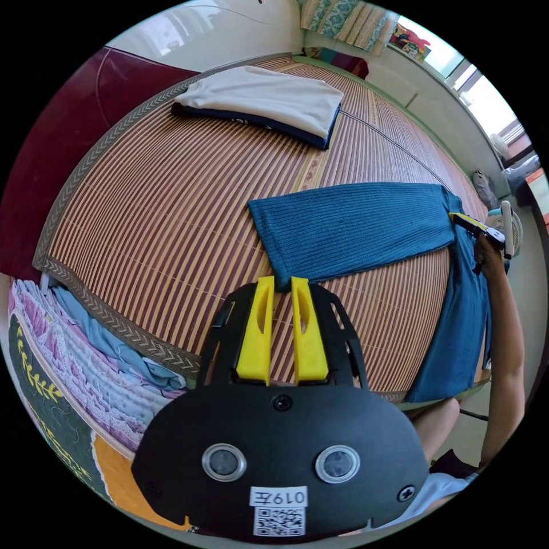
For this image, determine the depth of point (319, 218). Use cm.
20.7
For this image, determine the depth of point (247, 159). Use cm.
20.7
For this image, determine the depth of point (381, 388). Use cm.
19.6
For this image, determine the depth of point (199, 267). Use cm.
17.2
